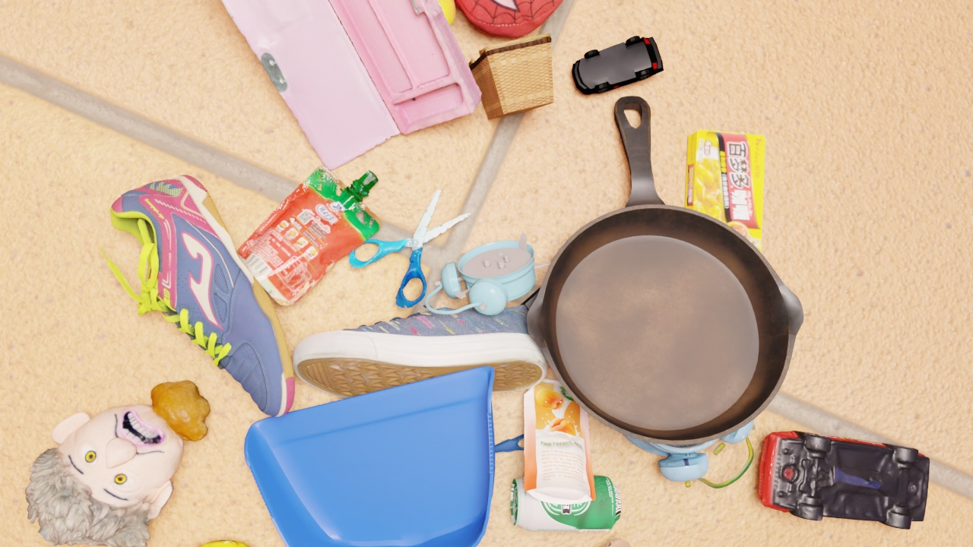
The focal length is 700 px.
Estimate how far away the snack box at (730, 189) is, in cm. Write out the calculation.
Endpoints: (757, 135), (758, 248)
Physical span ≈ 11.8 cm
Span in the image = √((758 - 757)² + (248 - 135)²) = 113 px
Depth = focal length · physical span / span in the image = 700 · 11.8 / 113 = 73.1 cm
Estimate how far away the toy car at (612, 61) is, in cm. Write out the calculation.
Endpoints: (573, 79), (658, 51)
Physical span ≈ 9.3 cm
Span in the image = √((658 - 573)² + (79 - 51)²) = 89 px
Depth = focal length · physical span / span in the image = 700 · 9.3 / 89 = 73.1 cm
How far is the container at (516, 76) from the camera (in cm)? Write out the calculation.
Endpoints: (473, 76), (552, 56)
Physical span ≈ 7.8 cm
Span in the image = √((552 - 473)² + (76 - 56)²) = 81 px
Depth = focal length · physical span / span in the image = 700 · 7.8 / 81 = 67.4 cm
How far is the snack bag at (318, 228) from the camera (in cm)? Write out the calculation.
Endpoints: (256, 279), (375, 175)
Physical span ≈ 15.3 cm
Span in the image = √((375 - 256)² + (279 - 175)²) = 158 px
Depth = focal length · physical span / span in the image = 700 · 15.3 / 158 = 67.8 cm
